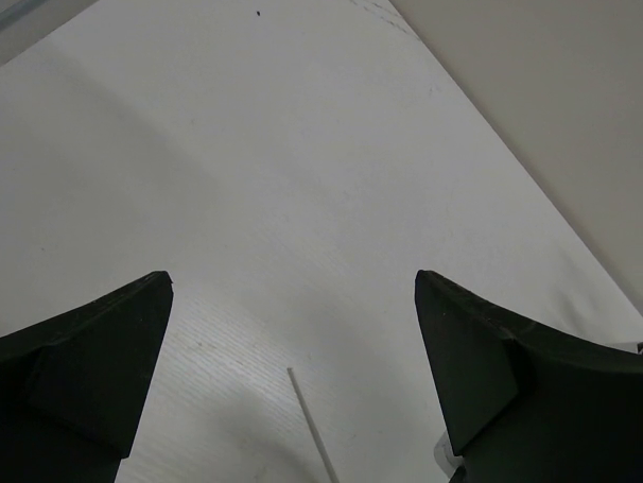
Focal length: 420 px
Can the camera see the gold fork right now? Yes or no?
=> no
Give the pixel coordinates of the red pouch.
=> This image doesn't seem to have a red pouch in it.
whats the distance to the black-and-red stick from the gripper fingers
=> I can't tell, because I don't see any black-and-red stick.
